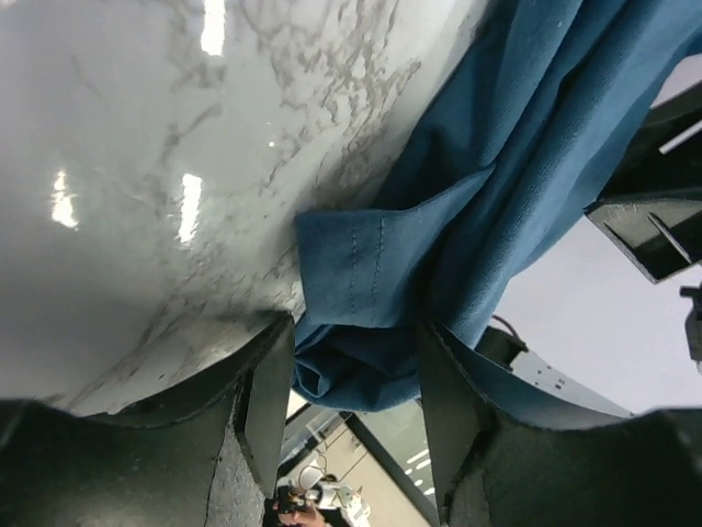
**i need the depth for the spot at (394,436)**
173.4 inches

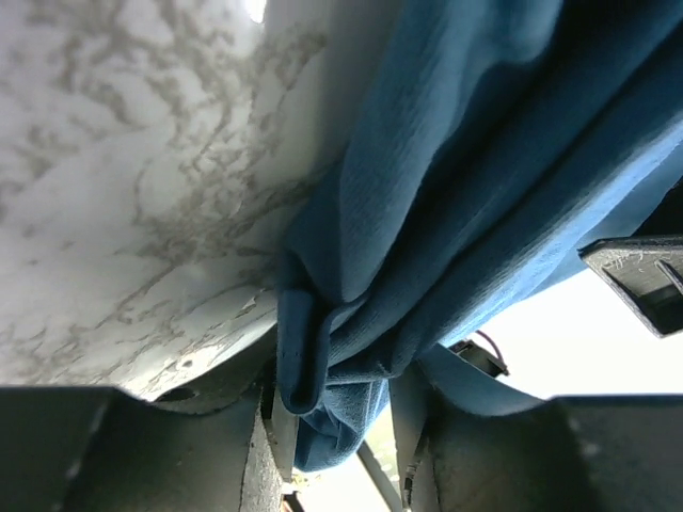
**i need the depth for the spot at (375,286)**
3.3 inches

